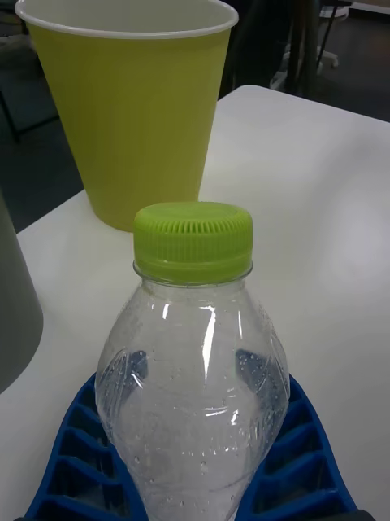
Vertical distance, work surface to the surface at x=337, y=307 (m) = 0.000
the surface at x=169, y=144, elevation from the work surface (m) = 0.191
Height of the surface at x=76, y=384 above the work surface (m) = 0.072
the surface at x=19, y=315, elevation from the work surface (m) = 0.145
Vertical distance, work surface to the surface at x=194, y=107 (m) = 0.218
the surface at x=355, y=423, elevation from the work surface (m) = 0.000
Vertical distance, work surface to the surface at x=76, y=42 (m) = 0.299
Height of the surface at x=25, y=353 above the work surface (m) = 0.103
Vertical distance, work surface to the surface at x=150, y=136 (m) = 0.207
